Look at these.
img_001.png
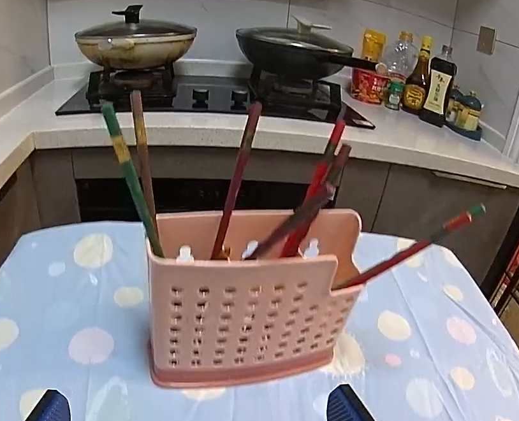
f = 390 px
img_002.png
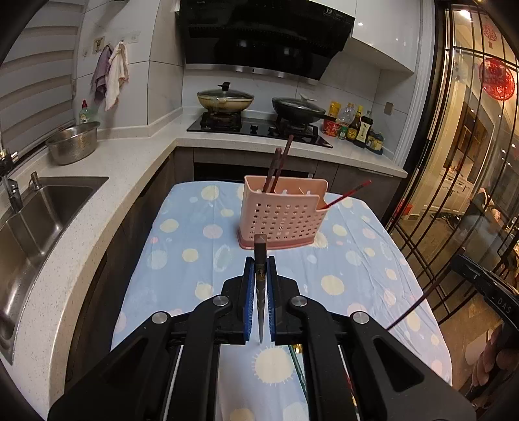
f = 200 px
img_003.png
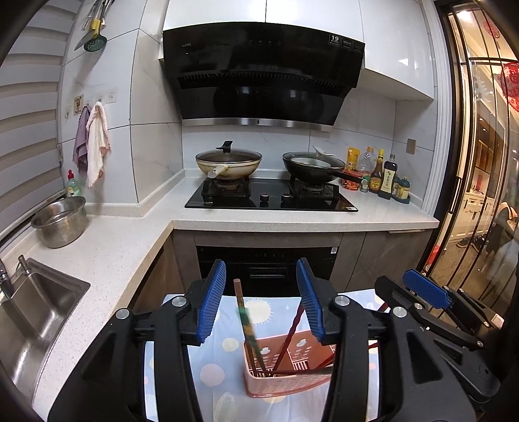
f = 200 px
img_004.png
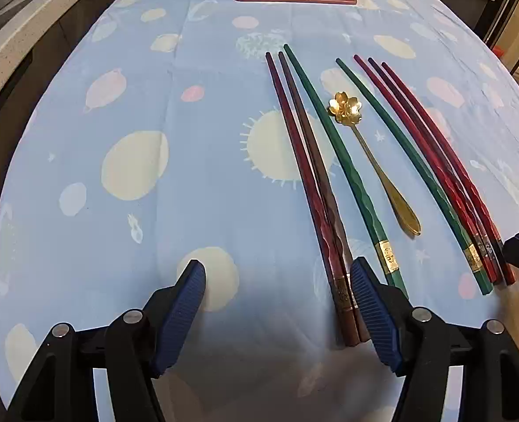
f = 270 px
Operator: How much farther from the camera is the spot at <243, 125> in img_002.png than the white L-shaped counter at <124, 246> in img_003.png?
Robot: 55.5 centimetres
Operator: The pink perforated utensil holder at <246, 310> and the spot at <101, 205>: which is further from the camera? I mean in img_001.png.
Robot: the spot at <101, 205>
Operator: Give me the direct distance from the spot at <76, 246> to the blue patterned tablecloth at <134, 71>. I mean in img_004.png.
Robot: about 16.2 centimetres
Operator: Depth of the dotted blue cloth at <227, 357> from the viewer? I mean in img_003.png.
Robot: about 30.7 centimetres
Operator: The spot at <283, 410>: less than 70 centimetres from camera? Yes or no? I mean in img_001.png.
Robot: yes
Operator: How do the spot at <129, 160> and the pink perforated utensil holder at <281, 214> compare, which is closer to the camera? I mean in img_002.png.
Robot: the pink perforated utensil holder at <281, 214>
